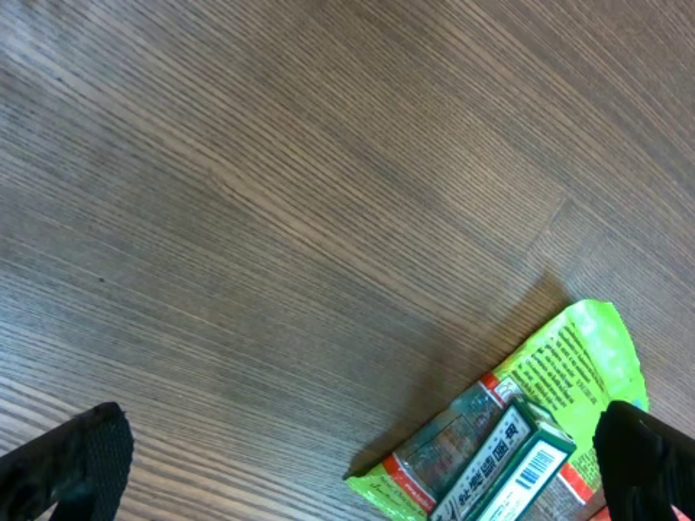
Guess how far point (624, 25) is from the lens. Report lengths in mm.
about 239 mm
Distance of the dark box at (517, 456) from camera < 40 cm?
yes
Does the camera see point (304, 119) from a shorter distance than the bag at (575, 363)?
yes
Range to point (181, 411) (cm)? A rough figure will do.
about 24 cm
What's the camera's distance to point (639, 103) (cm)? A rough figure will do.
about 25 cm
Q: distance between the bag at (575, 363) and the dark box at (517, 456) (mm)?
about 70 mm
